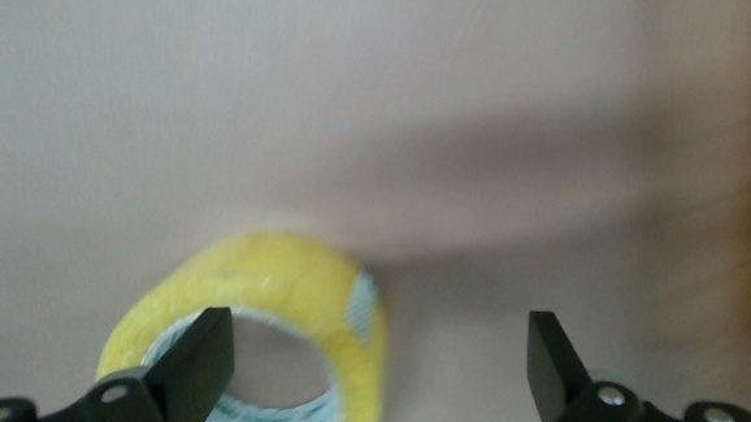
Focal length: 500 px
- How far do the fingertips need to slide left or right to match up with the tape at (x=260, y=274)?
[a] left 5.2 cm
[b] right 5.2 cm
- [a]
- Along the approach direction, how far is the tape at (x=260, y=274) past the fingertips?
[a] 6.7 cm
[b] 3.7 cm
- [b]
